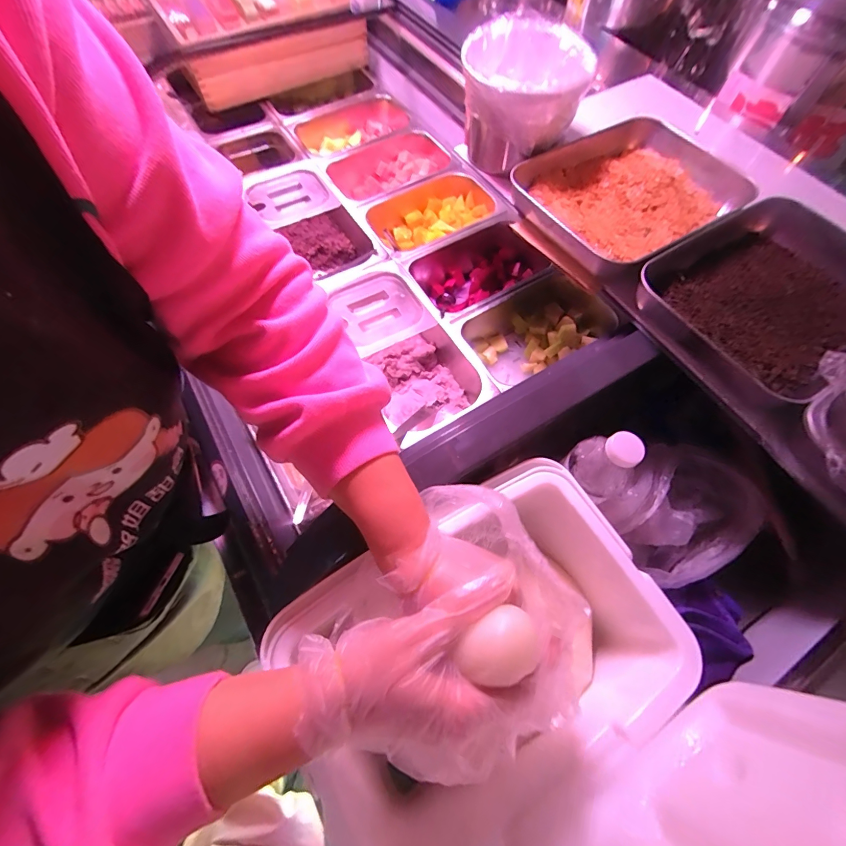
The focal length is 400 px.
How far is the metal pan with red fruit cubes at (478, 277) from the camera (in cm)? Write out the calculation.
Endpoints: (426, 295), (524, 240)
Physical size: about 20.9 cm
Size in the image = sqrt((524 - 426)^2 + (295 - 240)^2) = 112 px
Distance = focal length * physical size / size in the image = 400 * 20.9 / 112 = 74.6 cm
